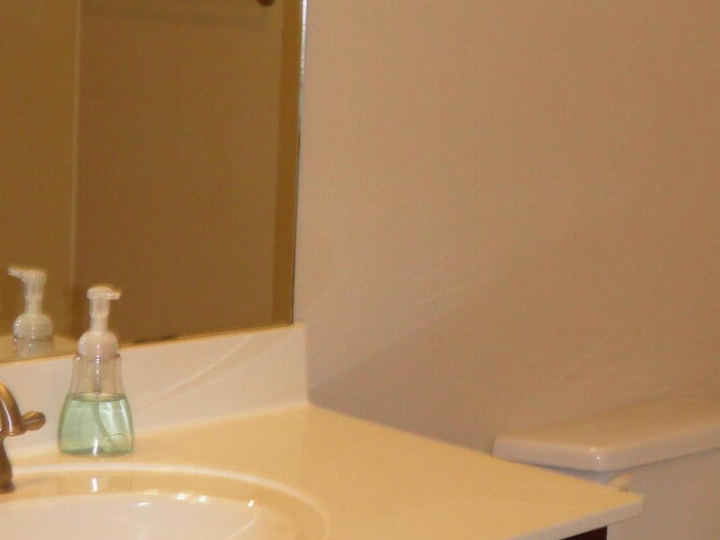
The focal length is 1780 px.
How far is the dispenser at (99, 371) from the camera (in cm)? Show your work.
Edge pixels: (96, 285), (95, 456)
Actual span ≈ 20.4 cm
Span in pixels = √((96 - 95)² + (456 - 285)²) = 171 px
Depth = focal length · actual span / span in pixels = 1780 · 20.4 / 171 = 212.4 cm
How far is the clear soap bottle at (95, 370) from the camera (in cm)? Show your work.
Edge pixels: (98, 285), (98, 456)
Actual span ≈ 20.4 cm
Span in pixels = 456 - 285 = 171 px
Depth = focal length · actual span / span in pixels = 1780 · 20.4 / 171 = 212.4 cm
